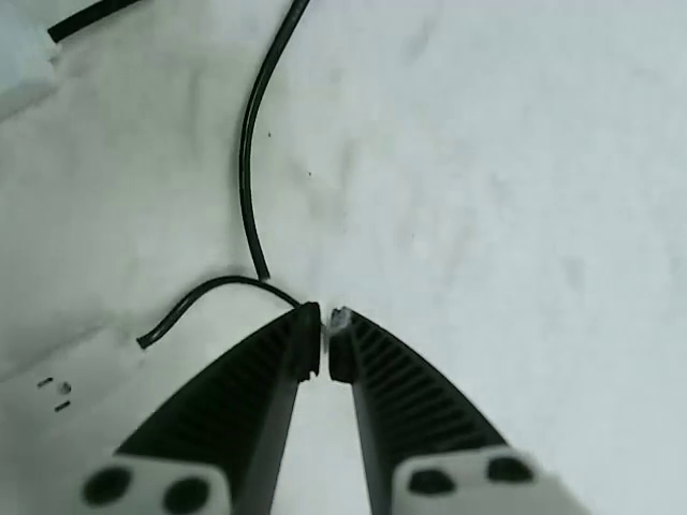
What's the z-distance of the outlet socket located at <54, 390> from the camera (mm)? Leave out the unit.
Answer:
194
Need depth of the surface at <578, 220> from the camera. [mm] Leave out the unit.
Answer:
207
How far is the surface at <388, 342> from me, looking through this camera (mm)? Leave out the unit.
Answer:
120
